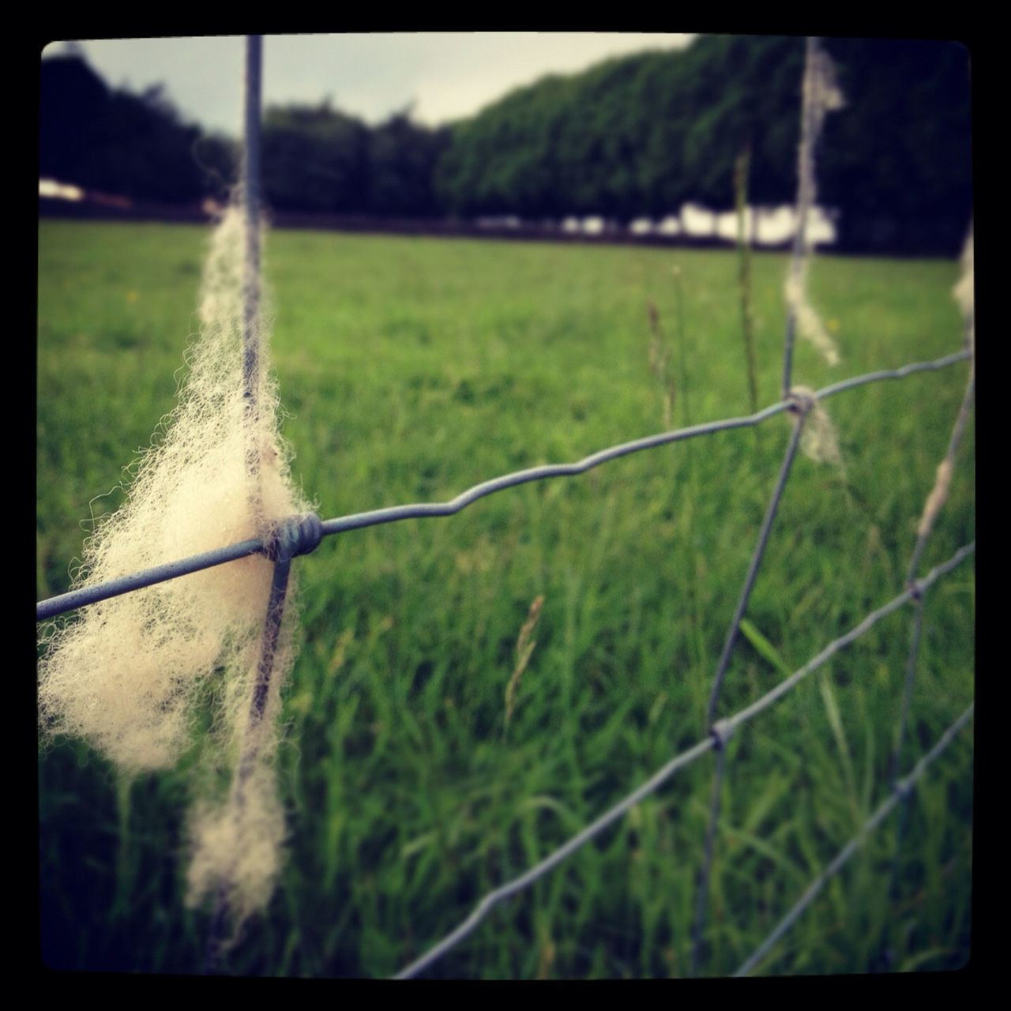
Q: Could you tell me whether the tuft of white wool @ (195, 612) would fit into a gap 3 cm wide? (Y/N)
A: N
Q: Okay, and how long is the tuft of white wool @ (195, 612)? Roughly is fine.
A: 16 cm
